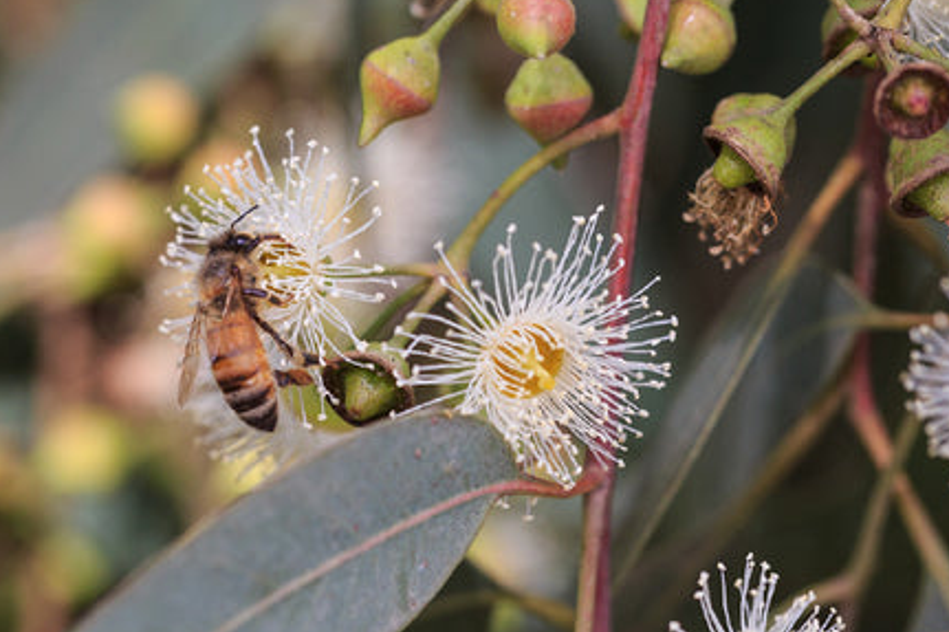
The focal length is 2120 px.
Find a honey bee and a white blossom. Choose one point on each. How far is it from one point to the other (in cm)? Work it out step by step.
Honey bee: pixel (238, 331), depth ≈ 15.0 cm
White blossom: pixel (547, 353), depth ≈ 14.8 cm
Difference in the image plane ≈ 2.2 cm
Depth difference = 15.0 - 14.8 = 0.2 cm
Distance = √(difference in the image plane² + depth difference²) = √(2.2² + 0.2²) = 2.2 cm
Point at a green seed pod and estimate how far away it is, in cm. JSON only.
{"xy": [932, 177], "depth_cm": 12.8}
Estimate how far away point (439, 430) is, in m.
0.14
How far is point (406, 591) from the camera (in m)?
0.14
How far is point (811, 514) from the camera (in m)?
0.17
